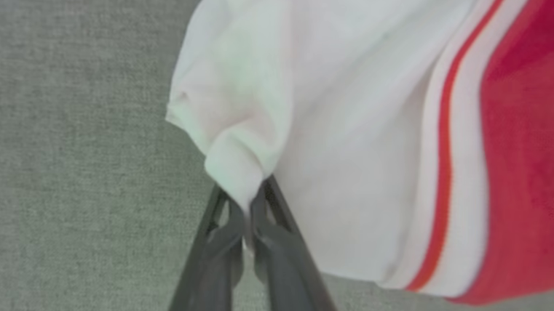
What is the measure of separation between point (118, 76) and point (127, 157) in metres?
0.028

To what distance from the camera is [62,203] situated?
0.407 ft

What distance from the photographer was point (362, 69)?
10.7cm

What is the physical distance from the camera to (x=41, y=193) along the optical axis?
0.403ft

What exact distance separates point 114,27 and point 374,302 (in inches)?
5.35

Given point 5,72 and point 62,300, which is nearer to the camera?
point 5,72

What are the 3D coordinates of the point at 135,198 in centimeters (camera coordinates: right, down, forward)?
(-5.0, 1.5, 12.4)

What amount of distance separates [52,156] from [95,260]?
4.2 centimetres

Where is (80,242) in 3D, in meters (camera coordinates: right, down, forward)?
(-0.073, 0.032, 0.129)

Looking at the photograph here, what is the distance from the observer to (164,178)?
0.401 feet

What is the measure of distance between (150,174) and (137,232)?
0.075ft

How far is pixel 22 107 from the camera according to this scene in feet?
0.376

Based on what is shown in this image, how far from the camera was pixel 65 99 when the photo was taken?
4.50 inches

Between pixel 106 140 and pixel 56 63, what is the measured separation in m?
0.031

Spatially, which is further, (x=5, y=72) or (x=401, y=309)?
(x=401, y=309)

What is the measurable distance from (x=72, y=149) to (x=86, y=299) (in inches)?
2.38

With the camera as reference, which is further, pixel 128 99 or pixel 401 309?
pixel 401 309

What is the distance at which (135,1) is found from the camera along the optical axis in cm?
10.8

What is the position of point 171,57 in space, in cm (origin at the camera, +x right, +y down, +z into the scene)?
(-3.4, -3.2, 11.2)

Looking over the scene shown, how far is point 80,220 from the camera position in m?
0.126

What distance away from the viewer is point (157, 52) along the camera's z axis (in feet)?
0.365
